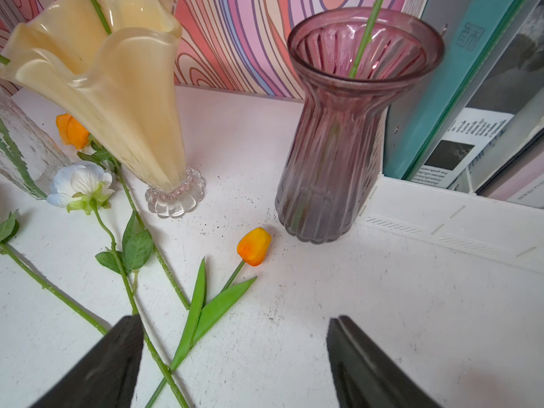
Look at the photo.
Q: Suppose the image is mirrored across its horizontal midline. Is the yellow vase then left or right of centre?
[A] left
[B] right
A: A
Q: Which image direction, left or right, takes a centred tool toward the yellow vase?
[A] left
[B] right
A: A
